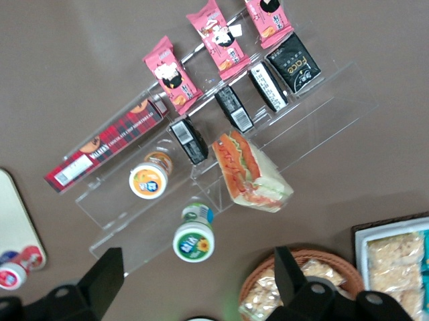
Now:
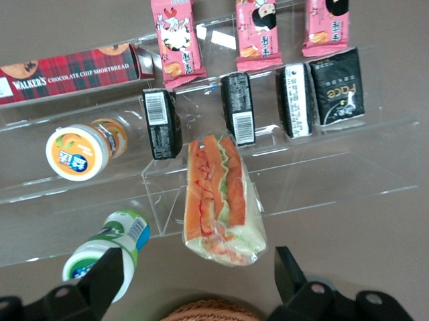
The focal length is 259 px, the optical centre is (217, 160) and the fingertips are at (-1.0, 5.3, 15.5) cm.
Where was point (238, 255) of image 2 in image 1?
[272, 200]
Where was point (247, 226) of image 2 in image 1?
[263, 177]
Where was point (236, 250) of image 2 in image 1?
[267, 195]
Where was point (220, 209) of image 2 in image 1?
[245, 174]
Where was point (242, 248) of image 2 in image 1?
[269, 192]
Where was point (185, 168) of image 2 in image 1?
[216, 161]
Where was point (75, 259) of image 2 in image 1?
[177, 237]
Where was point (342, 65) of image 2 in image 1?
[289, 48]
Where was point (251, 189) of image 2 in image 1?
[260, 156]
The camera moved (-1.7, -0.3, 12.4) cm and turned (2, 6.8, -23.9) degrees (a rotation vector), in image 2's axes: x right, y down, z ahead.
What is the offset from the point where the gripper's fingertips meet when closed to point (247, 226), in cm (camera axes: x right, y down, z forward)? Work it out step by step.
Match in image 1: (263, 177)
Lens distortion: small
Without the rotation = (263, 177) rotated by (-2, -6.8, 23.9) degrees = (220, 196)
Parallax in y = 196 - 226 = -30 px
Pixels from centre = 196 - 160 = 36 px
Depth = (focal length * move down - pixels from centre * move ahead) / parallax = (259 * (-0.3) - 36 * 12.4) / (-30) = (-77.7 - 446.4) / (-30) = -524.1 / (-30) = 17.5 cm
Right of the camera = (x - centre x) * depth / focal length = (247 - 217) * 17.5 / 259 = 2.0 cm
Down from the camera = (y - centre y) * depth / focal length = (226 - 160) * 17.5 / 259 = 4.5 cm
Offset = (right, down, depth) - fingertips = (2.0, 4.5, 17.5) - (-1.0, 5.3, 15.5) = (3.0, -0.8, 2.0) cm
Would the fingertips close on that exact spot? no
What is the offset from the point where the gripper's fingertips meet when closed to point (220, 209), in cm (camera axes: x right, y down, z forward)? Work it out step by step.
Match in image 1: (245, 174)
Lens distortion: small
Without the rotation = (245, 174) rotated by (-2, -6.8, 23.9) degrees = (205, 187)
Parallax in y = 187 - 209 = -22 px
Pixels from centre = 187 - 160 = 27 px
Depth = (focal length * move down - pixels from centre * move ahead) / parallax = (259 * (-0.3) - 27 * 12.4) / (-22) = (-77.7 - 334.8) / (-22) = -412.5 / (-22) = 18.8 cm
Right of the camera = (x - centre x) * depth / focal length = (220 - 217) * 18.8 / 259 = 0.2 cm
Down from the camera = (y - centre y) * depth / focal length = (209 - 160) * 18.8 / 259 = 3.6 cm
Offset = (right, down, depth) - fingertips = (0.2, 3.6, 18.8) - (-1.0, 5.3, 15.5) = (1.2, -1.7, 3.3) cm
Would the fingertips close on that exact spot? no
